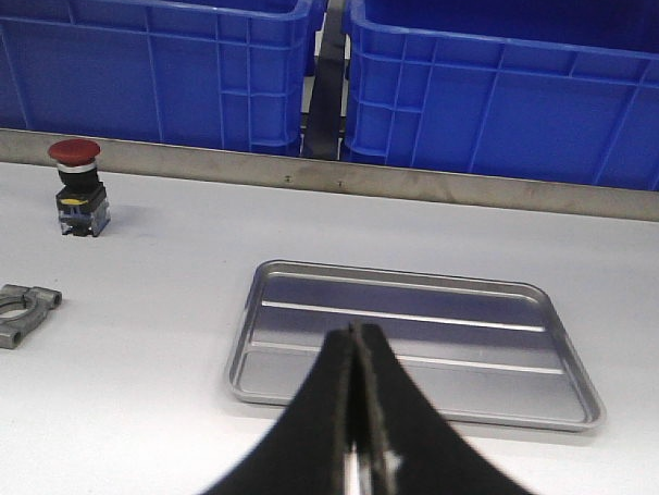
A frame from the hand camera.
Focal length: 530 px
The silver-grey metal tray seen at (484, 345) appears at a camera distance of 39cm.
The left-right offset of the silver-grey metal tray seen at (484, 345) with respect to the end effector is 10cm right.
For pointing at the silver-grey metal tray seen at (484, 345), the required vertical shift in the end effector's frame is down.
